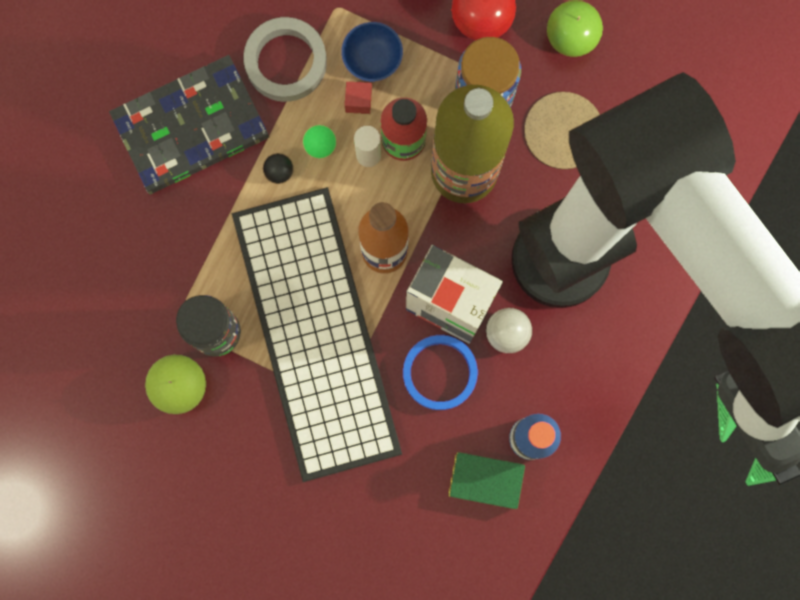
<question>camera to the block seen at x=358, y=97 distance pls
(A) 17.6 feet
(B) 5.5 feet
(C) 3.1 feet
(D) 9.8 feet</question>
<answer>(B)</answer>
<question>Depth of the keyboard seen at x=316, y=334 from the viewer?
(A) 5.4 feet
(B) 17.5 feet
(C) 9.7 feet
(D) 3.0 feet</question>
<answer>(A)</answer>
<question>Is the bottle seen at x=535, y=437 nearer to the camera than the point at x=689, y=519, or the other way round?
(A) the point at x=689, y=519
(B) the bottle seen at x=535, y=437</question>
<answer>(B)</answer>
